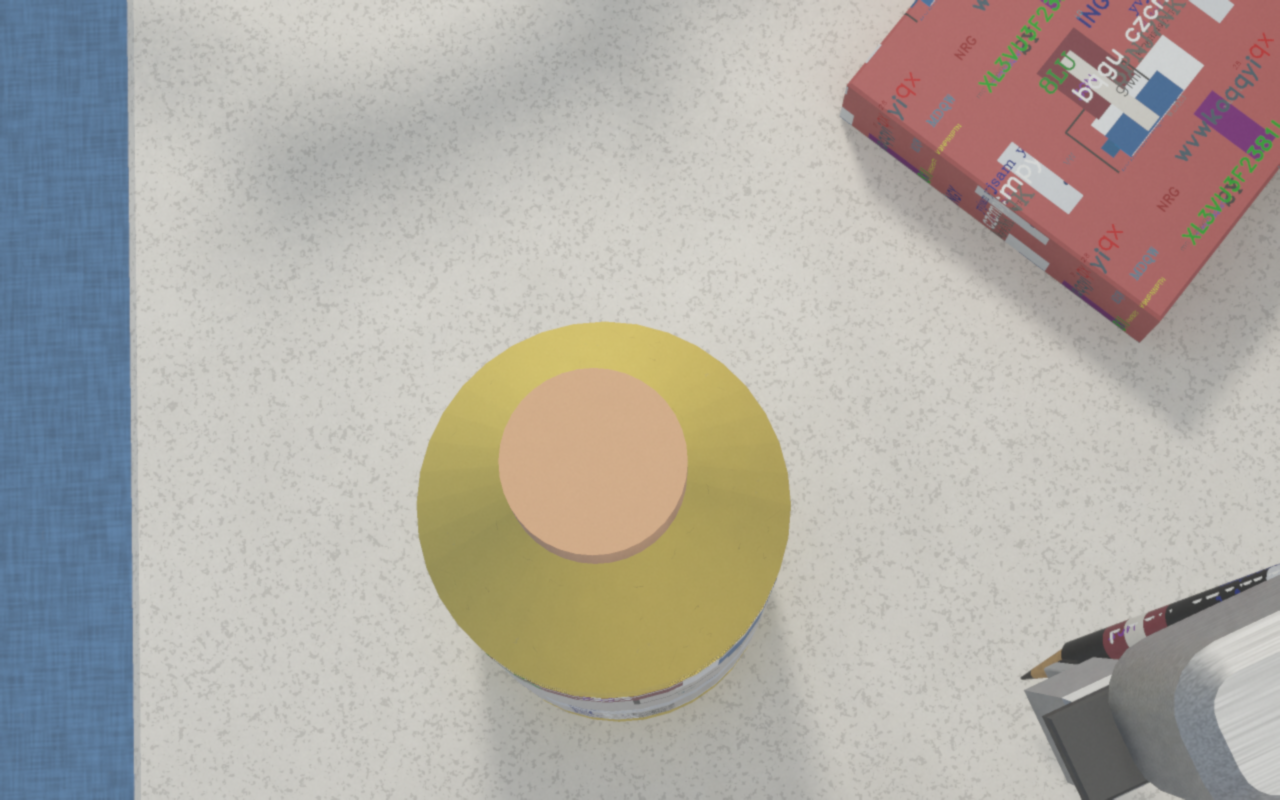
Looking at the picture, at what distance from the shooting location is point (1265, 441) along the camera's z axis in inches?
21.88

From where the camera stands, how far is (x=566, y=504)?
37.8 centimetres

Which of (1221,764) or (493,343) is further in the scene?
(493,343)

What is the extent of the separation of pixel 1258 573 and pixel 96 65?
1070 mm

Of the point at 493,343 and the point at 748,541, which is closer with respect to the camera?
the point at 748,541

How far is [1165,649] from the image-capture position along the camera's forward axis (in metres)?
0.33

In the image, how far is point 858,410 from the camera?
558mm

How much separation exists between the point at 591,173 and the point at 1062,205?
0.366ft

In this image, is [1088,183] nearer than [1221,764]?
No

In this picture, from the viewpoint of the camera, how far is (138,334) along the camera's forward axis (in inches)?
22.22

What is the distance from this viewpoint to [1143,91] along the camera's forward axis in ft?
1.78

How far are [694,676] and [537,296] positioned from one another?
0.14 m

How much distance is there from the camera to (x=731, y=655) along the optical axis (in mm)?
474

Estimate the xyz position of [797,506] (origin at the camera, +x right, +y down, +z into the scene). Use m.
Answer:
(0.037, 0.025, 0.555)

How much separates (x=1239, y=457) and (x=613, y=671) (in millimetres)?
200

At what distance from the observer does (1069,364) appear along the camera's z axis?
1.836 ft

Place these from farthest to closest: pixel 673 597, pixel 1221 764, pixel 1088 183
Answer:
pixel 1088 183, pixel 673 597, pixel 1221 764

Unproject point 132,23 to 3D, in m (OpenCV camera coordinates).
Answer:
(-0.123, -0.091, 0.578)

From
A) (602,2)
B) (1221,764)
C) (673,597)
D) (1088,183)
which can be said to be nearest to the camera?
(1221,764)

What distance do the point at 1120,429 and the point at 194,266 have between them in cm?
22.1

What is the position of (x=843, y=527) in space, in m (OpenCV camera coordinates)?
(0.047, 0.030, 0.554)

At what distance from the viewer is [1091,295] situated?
21.79 inches

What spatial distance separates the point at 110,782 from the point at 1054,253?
0.93m
